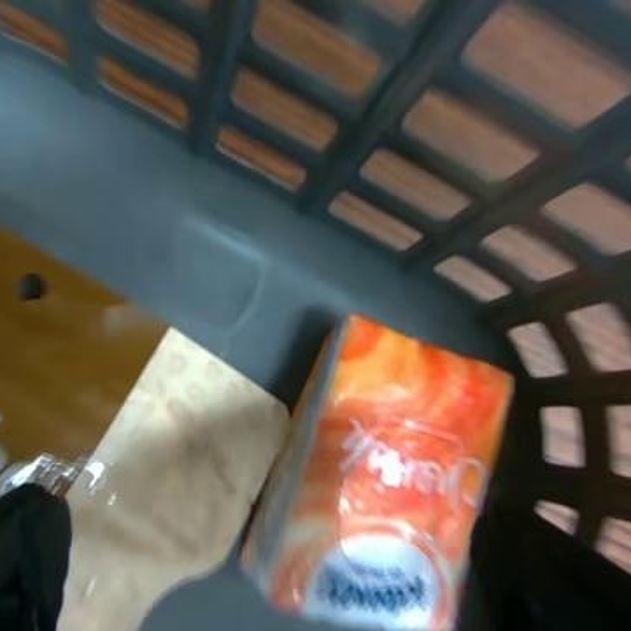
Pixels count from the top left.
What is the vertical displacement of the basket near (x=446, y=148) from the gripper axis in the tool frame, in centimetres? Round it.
5 cm up.
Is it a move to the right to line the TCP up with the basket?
Yes.
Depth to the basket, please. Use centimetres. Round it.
12 cm.
